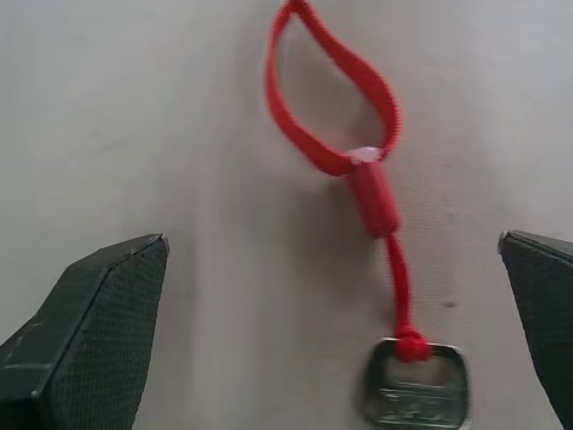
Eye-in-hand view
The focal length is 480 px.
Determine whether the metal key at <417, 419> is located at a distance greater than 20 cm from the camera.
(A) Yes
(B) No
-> (B)
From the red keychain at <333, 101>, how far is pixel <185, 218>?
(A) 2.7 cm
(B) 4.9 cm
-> (B)
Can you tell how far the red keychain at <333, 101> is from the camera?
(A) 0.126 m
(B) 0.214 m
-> (A)
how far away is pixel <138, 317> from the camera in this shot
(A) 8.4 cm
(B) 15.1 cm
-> (A)
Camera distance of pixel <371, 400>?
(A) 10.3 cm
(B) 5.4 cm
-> (A)
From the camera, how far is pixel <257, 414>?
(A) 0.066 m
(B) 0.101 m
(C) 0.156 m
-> (B)
